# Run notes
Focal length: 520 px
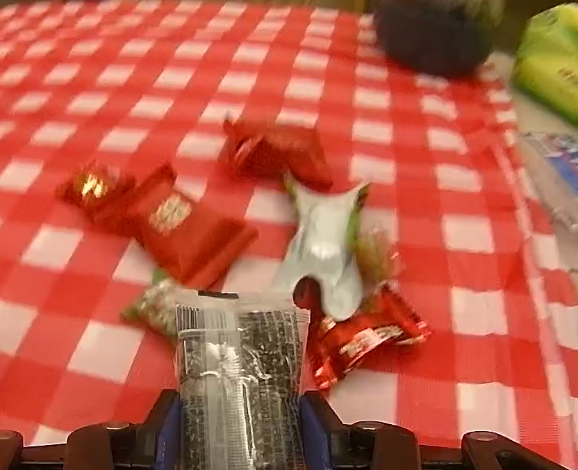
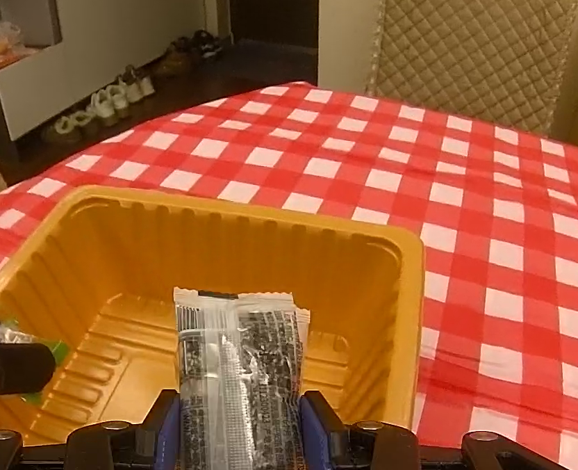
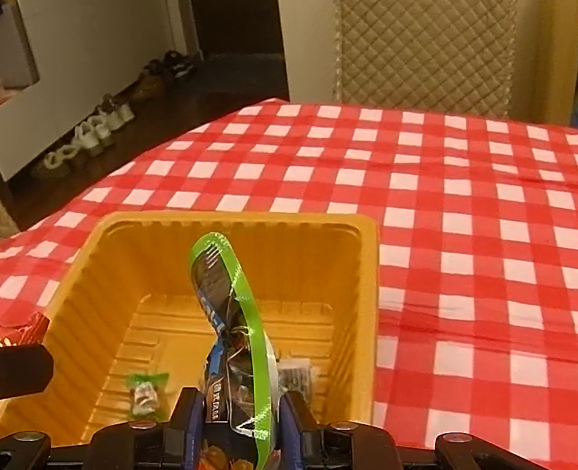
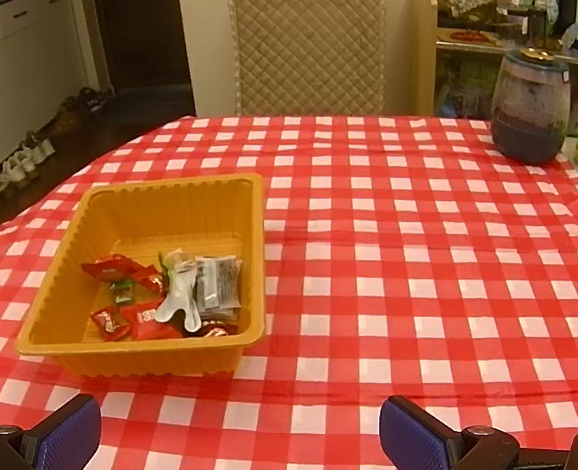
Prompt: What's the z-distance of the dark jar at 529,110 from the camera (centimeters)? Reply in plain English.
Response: It's roughly 69.7 cm from the lens.

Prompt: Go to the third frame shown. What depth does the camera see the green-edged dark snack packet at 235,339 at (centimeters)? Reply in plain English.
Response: I'd estimate 14.5 cm.

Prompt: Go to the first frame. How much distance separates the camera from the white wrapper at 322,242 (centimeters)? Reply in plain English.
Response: Its depth is about 23.5 cm.

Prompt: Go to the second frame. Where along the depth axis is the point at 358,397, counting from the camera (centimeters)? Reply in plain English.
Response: It's 23.3 cm away.

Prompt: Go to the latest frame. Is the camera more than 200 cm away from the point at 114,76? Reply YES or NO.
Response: YES

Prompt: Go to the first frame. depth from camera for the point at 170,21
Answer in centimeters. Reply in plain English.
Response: That's 53.6 cm.

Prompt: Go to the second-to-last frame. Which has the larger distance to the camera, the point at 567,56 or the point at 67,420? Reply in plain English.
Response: That would be the point at 567,56.

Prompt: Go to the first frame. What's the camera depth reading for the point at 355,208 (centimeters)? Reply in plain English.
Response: 26.4 cm from the camera.

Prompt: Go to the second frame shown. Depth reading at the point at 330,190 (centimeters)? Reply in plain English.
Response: That's 42.6 cm.

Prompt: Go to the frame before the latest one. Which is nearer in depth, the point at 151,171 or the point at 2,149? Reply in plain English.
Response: The point at 151,171 is nearer.

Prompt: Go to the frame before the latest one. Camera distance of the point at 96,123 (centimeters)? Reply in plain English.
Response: 237.4 cm, roughly.

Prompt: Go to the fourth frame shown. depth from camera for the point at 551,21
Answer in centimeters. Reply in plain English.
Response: 125.5 cm or so.

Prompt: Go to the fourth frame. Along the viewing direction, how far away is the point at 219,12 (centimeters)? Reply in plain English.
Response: That's 156.4 cm.

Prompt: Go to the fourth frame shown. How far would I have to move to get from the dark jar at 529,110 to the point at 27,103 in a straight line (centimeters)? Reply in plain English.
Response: 268.7 cm

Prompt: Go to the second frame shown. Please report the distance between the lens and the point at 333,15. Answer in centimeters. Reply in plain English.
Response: The depth is 132.5 cm.

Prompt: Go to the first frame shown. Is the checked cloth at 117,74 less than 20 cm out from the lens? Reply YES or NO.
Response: NO

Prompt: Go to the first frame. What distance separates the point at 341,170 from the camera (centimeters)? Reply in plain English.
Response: It's roughly 32.0 cm from the lens.

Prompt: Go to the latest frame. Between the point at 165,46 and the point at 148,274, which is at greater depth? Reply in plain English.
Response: The point at 165,46 sits farther back.

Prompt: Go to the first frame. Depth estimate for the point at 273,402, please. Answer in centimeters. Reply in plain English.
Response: It's roughly 13.3 cm from the lens.

